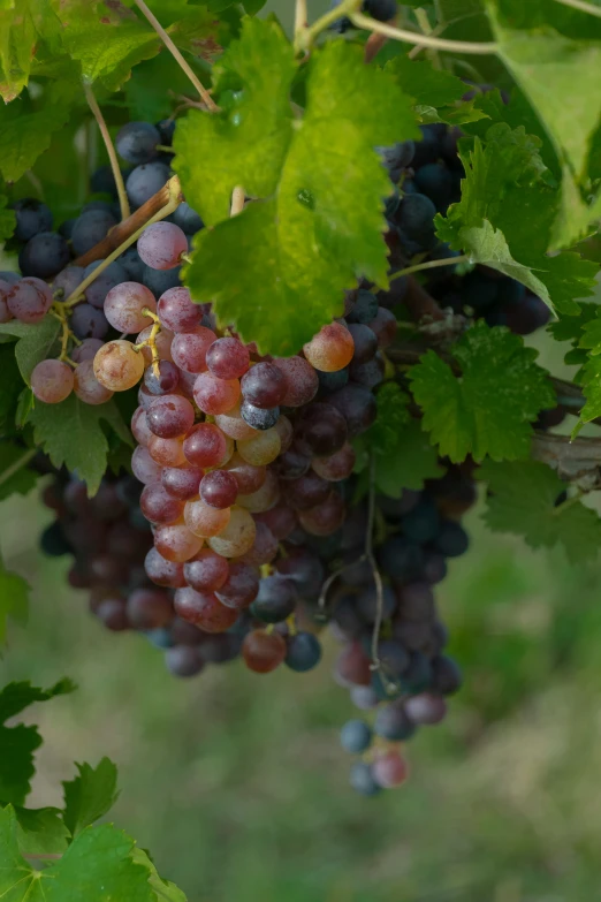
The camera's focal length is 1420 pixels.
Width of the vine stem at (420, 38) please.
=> 0.3 centimetres
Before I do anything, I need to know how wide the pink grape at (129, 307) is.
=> 1.8 centimetres
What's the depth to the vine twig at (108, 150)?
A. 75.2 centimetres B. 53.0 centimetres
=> B
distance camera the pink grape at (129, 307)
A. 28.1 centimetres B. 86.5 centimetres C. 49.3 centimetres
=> C
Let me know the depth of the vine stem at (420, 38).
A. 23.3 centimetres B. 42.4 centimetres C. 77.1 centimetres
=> B
